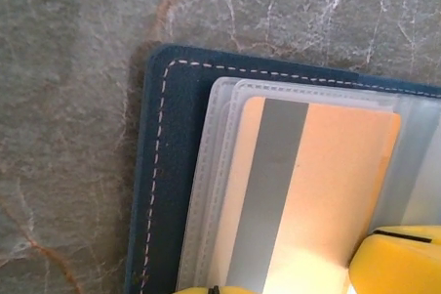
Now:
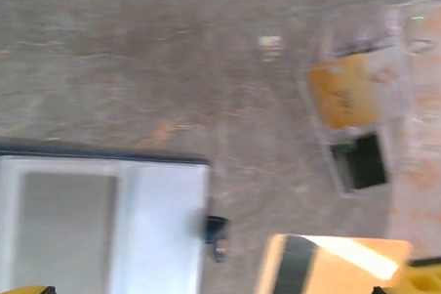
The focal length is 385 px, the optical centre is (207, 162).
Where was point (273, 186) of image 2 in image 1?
out of view
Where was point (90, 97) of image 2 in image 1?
[410, 6]
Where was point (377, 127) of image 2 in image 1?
out of view
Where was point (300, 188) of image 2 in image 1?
out of view
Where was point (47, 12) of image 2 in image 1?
out of view
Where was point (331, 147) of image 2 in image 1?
out of view
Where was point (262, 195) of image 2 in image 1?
out of view
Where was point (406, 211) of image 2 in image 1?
out of view
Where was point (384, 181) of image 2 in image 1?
out of view
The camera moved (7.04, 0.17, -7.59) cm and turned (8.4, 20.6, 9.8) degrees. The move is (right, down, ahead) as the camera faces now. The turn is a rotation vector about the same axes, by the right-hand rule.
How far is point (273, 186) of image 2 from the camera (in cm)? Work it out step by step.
Match in image 1: out of view, so can't triangulate
Estimated depth ≈ 35.4 cm
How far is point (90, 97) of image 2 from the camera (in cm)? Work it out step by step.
Match in image 1: (410, 6)
Lens distortion: small
Corrected for the turn = (410, 6) rotated by (-8.4, -20.6, -9.8) degrees = (231, 64)
Disparity in x = 231 - 90 = 141 px
Pixels from centre = 231 - 207 = 24 px
Depth = (focal length · move right - pixels from centre · move ahead) / disparity = (385 · 7.04 - 24 · (-7.59)) / 141 = (2710.4 - (-182.16)) / 141 = 2892.56 / 141 = 20.5 cm
